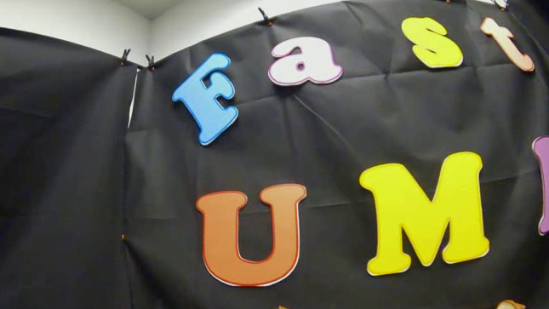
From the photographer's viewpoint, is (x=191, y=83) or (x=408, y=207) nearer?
(x=408, y=207)

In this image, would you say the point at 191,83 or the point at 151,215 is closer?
the point at 151,215

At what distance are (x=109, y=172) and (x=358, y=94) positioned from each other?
82.8 cm

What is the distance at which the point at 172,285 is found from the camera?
26.07 inches

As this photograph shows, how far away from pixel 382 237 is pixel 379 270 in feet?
0.285

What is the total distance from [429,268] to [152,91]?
44.31 inches

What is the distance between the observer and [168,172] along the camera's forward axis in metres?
0.822

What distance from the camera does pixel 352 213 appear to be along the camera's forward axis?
0.629 meters

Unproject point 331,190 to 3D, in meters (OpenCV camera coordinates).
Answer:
(0.145, 0.096, 0.665)

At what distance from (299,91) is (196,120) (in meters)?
0.353

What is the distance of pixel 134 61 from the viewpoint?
101.5 cm

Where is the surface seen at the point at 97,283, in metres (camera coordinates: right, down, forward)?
(-0.526, 0.440, 0.601)

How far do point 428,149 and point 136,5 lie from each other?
2.077m

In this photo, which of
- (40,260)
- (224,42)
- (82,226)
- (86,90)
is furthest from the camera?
(224,42)

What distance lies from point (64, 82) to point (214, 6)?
1101 millimetres

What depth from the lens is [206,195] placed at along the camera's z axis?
30.27 inches

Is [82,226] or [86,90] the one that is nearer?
[82,226]

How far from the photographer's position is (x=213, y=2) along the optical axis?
1.447m

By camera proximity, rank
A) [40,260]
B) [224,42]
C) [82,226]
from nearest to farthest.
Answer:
[40,260], [82,226], [224,42]

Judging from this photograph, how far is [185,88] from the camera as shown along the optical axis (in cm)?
92.0

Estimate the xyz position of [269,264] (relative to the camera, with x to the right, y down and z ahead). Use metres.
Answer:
(-0.003, 0.314, 0.639)

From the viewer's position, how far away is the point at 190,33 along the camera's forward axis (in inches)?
55.39

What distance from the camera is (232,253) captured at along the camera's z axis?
67.3 cm
